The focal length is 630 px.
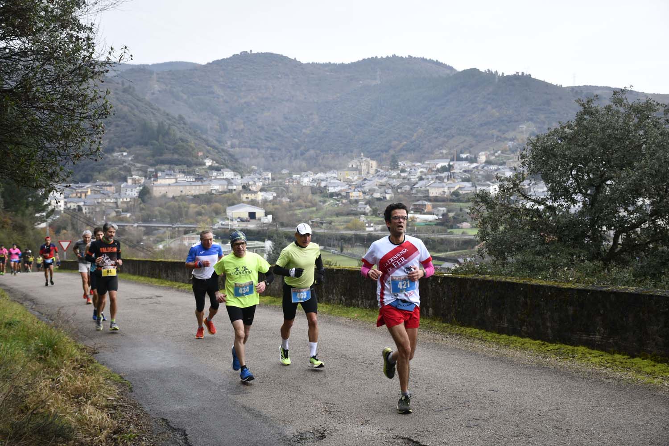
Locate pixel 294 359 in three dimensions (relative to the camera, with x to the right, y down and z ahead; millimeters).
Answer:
(-529, 1792, 8266)

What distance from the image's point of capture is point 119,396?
261 inches

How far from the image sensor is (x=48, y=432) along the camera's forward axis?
193 inches

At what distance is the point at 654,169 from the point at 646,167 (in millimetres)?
278

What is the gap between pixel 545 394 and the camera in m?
6.11

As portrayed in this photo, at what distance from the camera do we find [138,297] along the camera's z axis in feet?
57.5

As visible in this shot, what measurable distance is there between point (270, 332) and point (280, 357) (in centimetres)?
254

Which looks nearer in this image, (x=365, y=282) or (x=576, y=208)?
(x=365, y=282)

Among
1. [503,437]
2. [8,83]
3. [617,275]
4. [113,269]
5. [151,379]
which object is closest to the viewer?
[503,437]

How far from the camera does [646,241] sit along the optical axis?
68.8ft

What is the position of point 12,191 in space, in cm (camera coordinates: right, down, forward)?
(-2823, -279, 5525)

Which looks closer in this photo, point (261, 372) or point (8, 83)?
point (261, 372)

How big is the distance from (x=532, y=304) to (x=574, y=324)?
30.5 inches

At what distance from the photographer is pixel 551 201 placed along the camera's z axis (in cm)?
2294

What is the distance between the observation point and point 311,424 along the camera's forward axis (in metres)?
5.43

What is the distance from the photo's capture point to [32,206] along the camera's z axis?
2486 inches

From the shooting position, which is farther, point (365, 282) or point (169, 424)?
point (365, 282)

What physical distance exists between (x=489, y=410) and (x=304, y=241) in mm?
3250

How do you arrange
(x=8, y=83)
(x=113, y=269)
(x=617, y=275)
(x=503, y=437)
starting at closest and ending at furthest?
(x=503, y=437) < (x=8, y=83) < (x=113, y=269) < (x=617, y=275)

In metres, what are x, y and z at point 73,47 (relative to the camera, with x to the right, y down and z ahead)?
(-3.98, -2.67, 9.62)

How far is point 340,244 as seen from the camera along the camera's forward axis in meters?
62.3

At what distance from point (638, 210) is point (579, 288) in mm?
13784

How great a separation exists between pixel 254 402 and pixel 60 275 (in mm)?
26922
